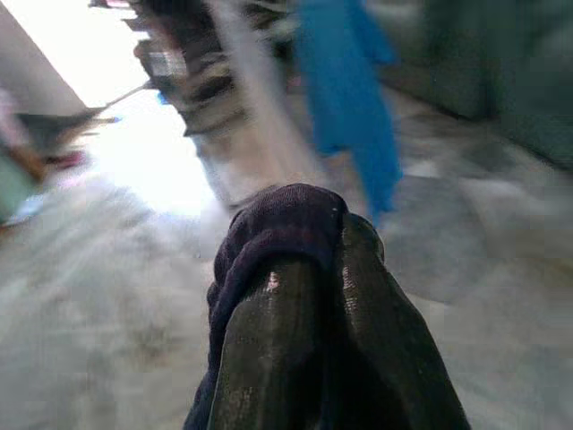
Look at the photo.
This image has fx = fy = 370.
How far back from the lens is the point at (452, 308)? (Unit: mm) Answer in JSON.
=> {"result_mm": 911}
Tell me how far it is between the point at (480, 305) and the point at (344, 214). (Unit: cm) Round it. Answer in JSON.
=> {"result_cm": 96}
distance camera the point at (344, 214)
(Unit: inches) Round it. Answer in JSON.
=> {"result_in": 3}
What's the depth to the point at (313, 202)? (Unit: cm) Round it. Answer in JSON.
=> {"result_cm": 7}
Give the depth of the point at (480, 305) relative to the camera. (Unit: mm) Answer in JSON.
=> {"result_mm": 900}
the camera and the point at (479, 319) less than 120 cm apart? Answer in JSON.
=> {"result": true}
